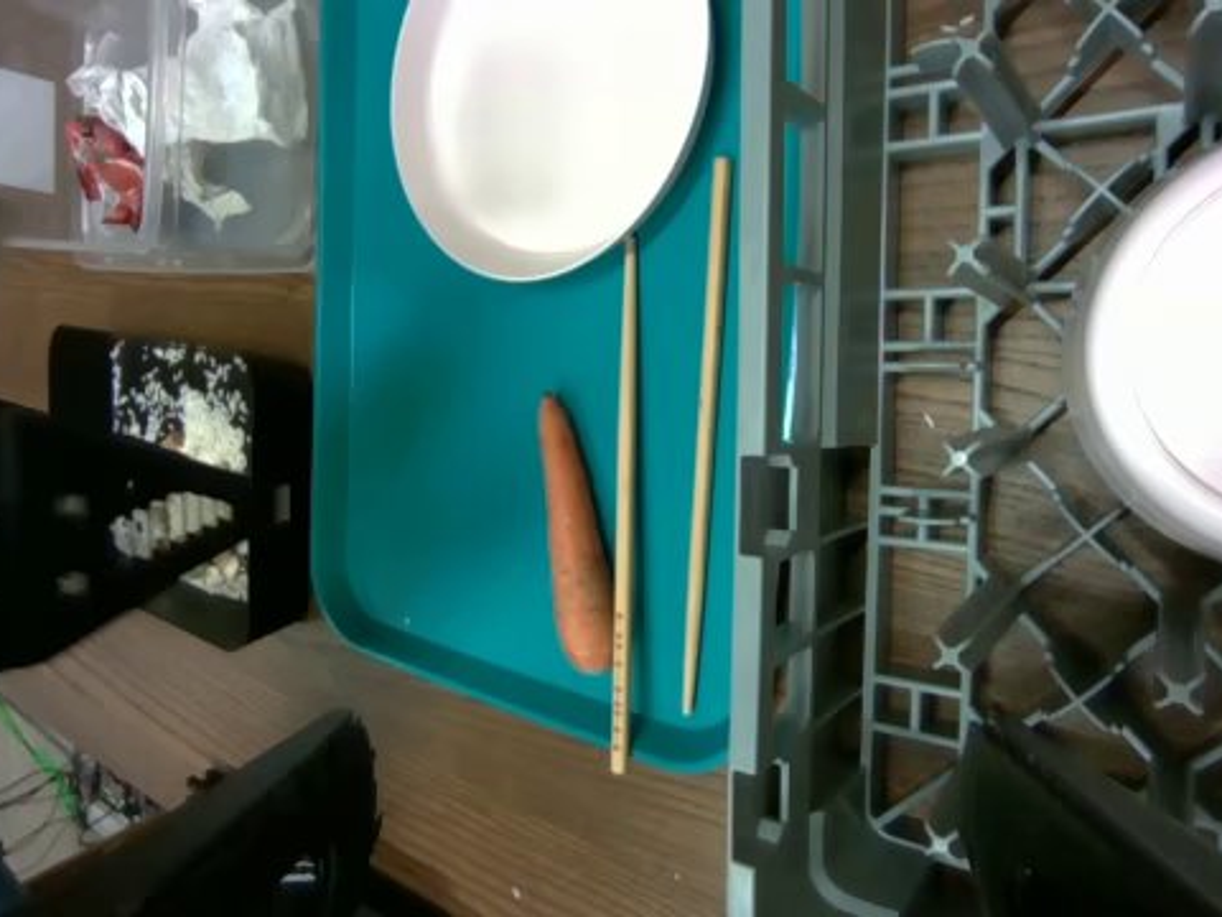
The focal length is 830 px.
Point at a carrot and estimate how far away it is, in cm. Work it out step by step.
Position in the image: (581, 582)
Opposite edges: (566, 414), (589, 670)
Size in the image = sqrt((589 - 566)^2 + (670 - 414)^2) = 257 px
Real size ≈ 11.8 cm
Distance from the camera = focal length * real size / size in the image = 830 * 11.8 / 257 = 38.1 cm
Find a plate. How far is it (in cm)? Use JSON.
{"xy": [548, 90], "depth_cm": 38.9}
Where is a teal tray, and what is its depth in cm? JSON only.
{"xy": [446, 345], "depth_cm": 44.0}
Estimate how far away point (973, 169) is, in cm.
29.2
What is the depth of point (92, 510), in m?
0.227
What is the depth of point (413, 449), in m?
0.458
